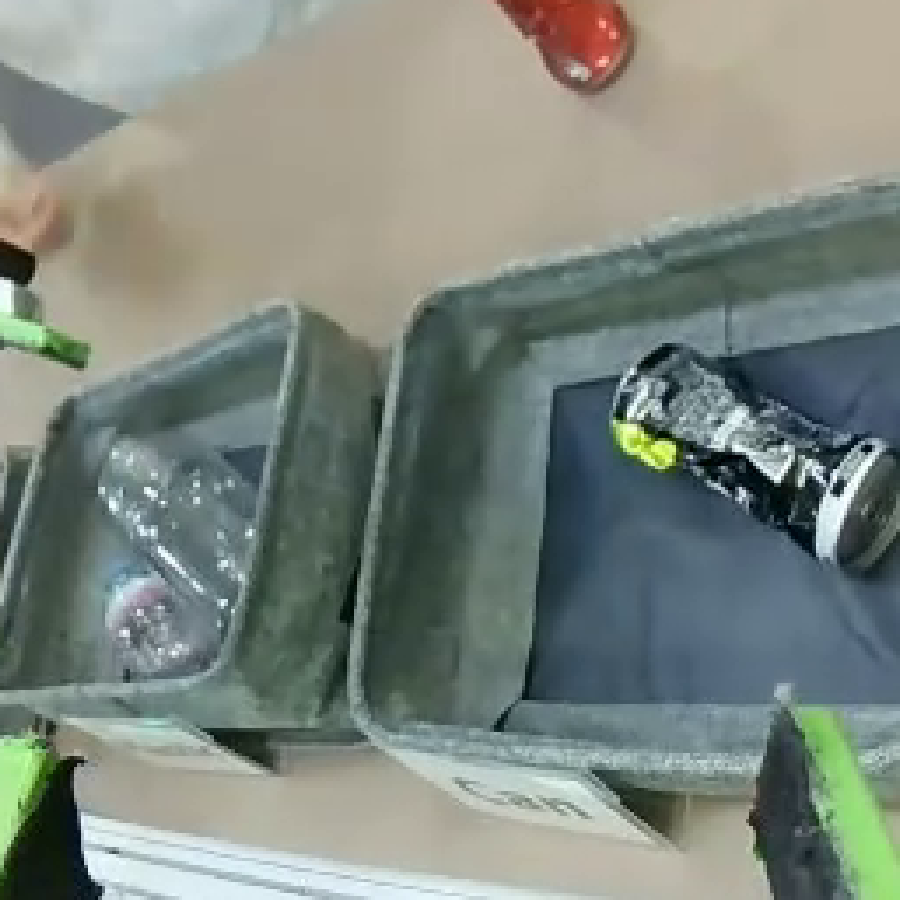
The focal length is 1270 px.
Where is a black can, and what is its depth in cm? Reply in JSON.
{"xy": [838, 492], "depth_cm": 45.8}
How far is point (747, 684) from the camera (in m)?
0.512
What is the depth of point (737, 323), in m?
0.566
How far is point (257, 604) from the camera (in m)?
0.602
